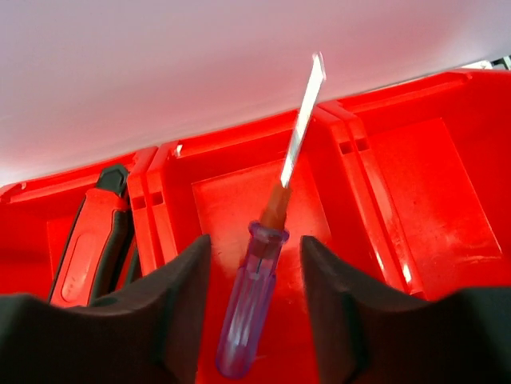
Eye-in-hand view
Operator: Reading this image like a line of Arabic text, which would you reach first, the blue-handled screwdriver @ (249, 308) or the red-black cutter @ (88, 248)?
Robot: The blue-handled screwdriver.
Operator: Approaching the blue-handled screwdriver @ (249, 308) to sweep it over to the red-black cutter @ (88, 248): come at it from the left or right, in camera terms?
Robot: Right.
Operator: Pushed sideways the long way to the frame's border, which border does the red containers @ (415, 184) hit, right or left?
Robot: Left.
